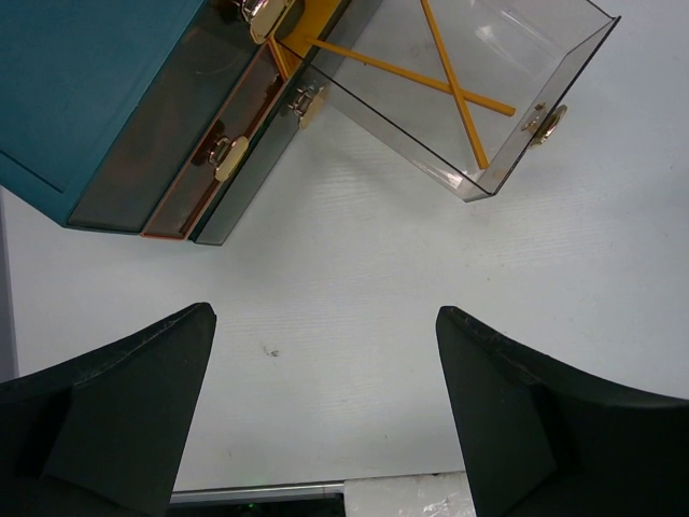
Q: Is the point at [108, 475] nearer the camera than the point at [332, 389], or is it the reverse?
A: the point at [108, 475]
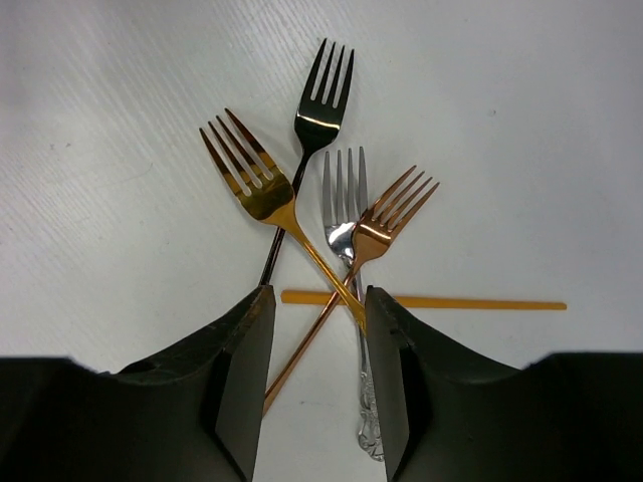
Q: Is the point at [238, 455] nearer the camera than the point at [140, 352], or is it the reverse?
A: the point at [238, 455]
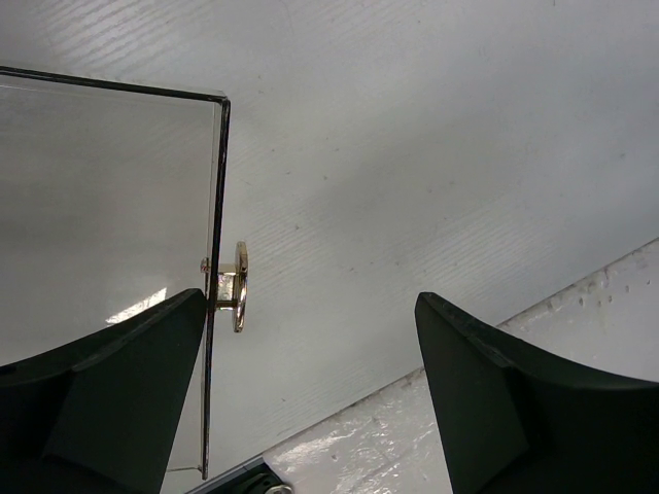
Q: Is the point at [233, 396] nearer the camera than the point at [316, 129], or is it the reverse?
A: the point at [316, 129]
